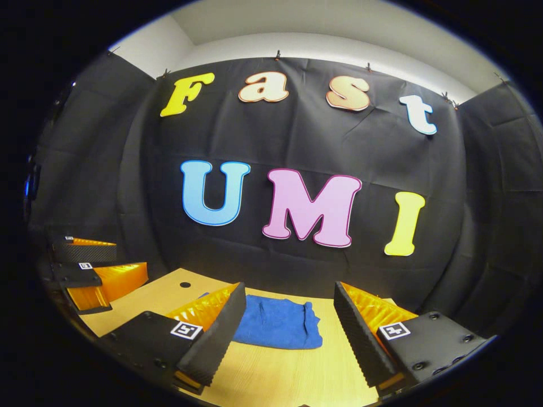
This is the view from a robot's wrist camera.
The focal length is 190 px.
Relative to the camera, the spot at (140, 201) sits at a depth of 75.7 cm.
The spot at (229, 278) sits 78.1 cm from the camera.
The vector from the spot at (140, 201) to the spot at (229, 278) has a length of 63.3 cm.
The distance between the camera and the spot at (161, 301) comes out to 52.2 cm.
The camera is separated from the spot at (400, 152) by 60.3 cm.
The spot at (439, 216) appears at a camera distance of 56.6 cm.
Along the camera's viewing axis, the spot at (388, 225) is 61.4 cm out.
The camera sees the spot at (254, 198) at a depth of 71.6 cm.
